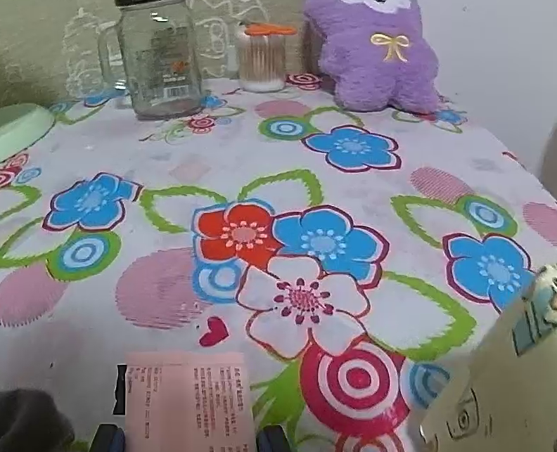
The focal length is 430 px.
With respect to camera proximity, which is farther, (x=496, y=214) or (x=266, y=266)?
(x=496, y=214)

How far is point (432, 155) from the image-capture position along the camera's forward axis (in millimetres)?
373

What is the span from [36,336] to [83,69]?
439mm

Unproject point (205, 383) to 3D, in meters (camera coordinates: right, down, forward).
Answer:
(-0.022, 0.048, 0.124)

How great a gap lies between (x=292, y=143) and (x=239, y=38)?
0.589ft

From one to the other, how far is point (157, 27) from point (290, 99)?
163 mm

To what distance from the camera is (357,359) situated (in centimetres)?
19.5

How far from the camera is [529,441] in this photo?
8.3 cm

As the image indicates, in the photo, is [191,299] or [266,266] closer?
[191,299]

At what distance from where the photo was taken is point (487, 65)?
58.9 cm

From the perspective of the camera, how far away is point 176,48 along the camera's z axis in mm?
401

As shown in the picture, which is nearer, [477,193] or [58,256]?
[58,256]

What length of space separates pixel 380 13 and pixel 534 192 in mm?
239

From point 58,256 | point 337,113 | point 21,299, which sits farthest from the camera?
point 337,113

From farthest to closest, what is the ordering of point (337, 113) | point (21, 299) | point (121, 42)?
point (337, 113)
point (121, 42)
point (21, 299)

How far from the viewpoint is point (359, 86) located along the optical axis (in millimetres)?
437

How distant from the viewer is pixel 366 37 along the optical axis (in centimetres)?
42.7

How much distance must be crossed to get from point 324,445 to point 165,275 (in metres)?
0.132

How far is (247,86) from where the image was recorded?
1.646 ft

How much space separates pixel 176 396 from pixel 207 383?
1.1 centimetres

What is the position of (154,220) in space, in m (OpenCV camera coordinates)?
(-0.082, -0.005, 0.284)

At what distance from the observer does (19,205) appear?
314 mm

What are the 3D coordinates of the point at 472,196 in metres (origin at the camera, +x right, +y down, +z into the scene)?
(0.155, -0.030, 0.322)
